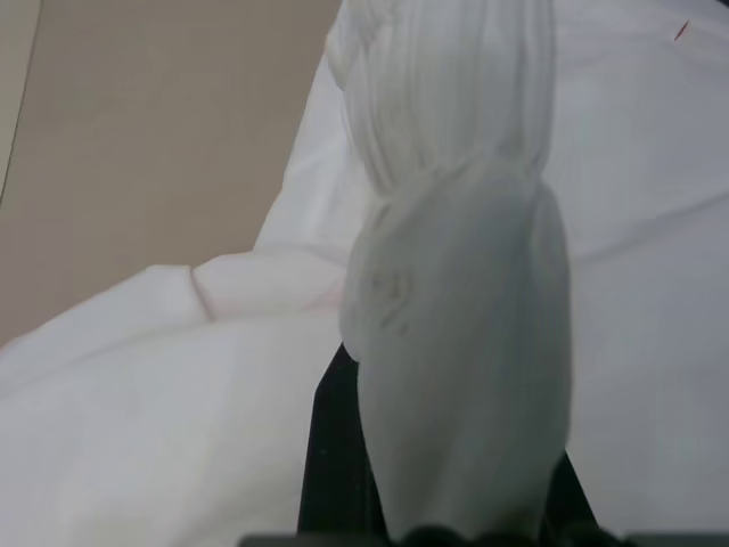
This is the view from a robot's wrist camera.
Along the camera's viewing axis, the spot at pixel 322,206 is 185 mm out.
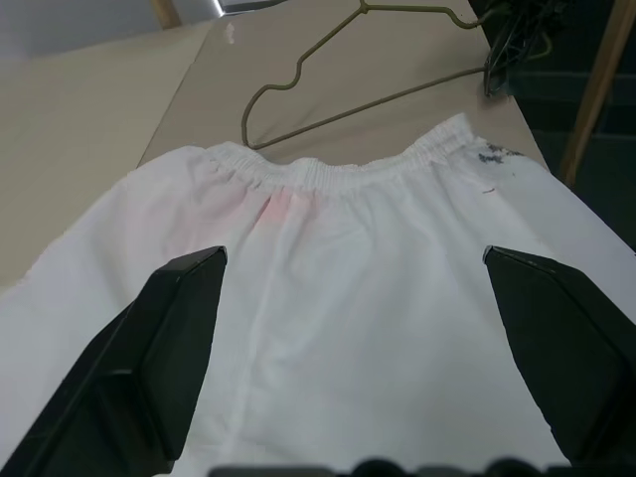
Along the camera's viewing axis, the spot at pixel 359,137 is 359 mm out.
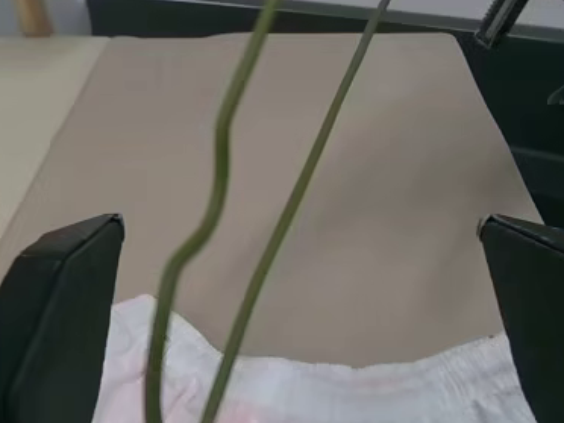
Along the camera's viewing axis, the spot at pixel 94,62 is 618 mm out.
